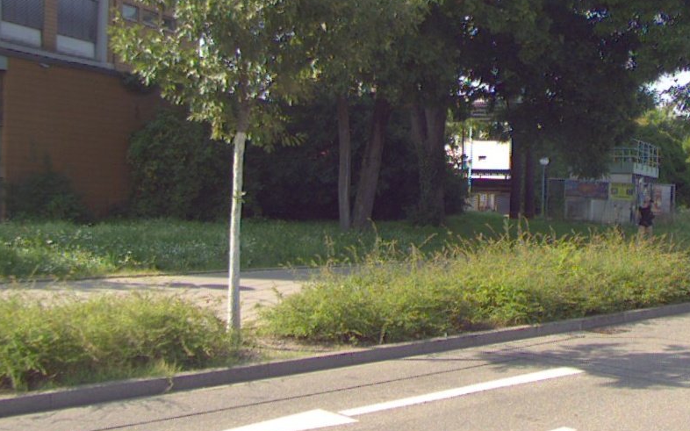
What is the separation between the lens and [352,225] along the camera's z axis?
22.2 meters

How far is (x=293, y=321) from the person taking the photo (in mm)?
9407

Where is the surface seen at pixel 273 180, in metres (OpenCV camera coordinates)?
(-2.53, -1.20, 31.37)

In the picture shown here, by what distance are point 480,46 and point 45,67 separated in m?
12.9

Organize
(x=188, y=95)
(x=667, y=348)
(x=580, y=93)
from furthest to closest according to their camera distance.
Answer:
(x=580, y=93), (x=667, y=348), (x=188, y=95)

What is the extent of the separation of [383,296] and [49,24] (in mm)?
37359

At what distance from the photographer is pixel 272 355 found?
836cm

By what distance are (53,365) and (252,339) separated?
83.1 inches

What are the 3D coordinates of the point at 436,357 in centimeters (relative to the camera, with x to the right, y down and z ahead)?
(94, 140, 885)

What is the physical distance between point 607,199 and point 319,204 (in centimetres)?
1121

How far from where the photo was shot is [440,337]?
376 inches

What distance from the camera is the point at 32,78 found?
2546 centimetres

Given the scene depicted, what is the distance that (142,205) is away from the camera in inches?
1106

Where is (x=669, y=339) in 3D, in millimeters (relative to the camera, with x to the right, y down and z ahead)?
(3816, 1400, 10036)

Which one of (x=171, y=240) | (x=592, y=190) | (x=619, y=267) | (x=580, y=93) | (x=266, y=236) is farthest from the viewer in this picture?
(x=592, y=190)

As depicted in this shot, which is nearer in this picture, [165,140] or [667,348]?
[667,348]

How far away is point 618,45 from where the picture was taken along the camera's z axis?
21.7 m

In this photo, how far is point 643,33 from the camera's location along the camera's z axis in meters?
20.2

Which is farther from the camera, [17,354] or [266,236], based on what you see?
[266,236]

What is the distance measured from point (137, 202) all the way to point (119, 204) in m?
0.56

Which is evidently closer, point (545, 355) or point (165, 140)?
point (545, 355)

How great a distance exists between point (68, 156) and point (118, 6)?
18683 mm

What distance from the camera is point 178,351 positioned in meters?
8.02
